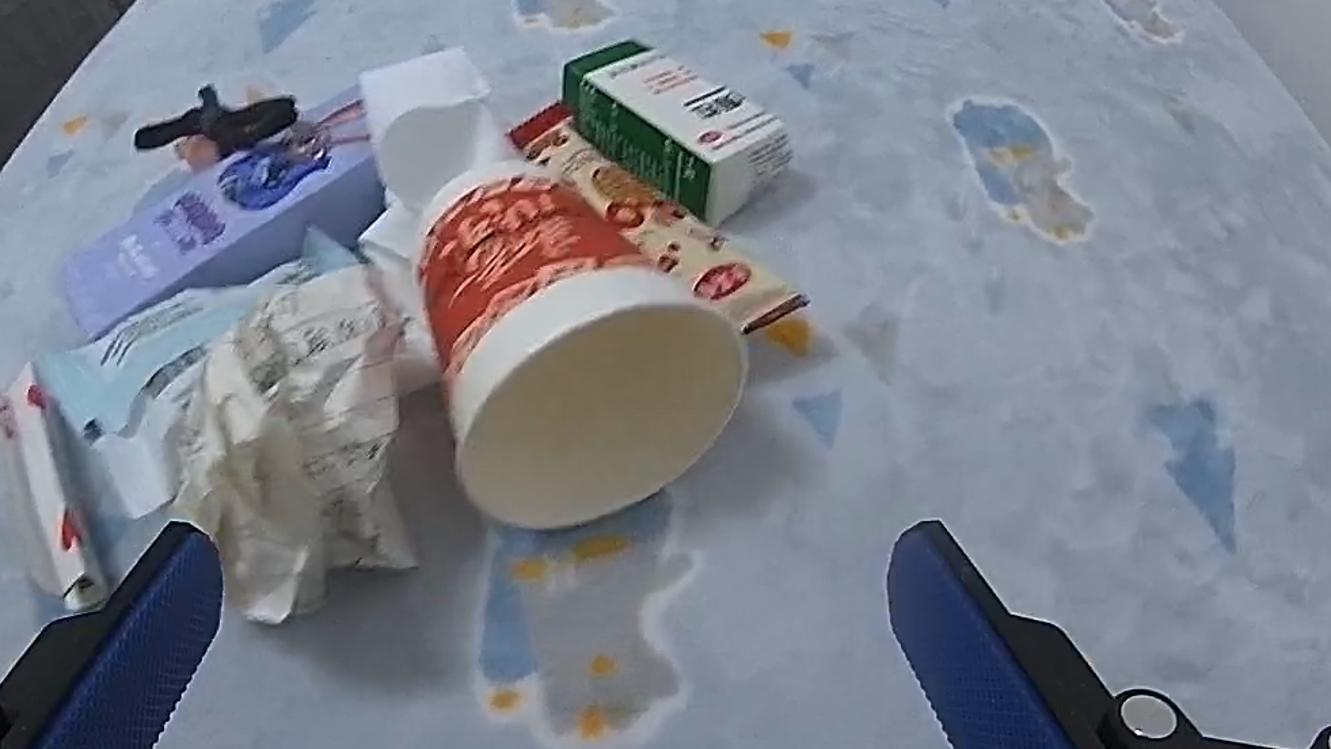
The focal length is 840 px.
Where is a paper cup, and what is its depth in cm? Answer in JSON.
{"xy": [592, 379], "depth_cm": 18.3}
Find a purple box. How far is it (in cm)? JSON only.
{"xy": [238, 220], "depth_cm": 25.2}
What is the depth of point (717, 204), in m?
0.27
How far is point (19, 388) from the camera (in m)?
0.23
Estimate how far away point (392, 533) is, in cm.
20.1
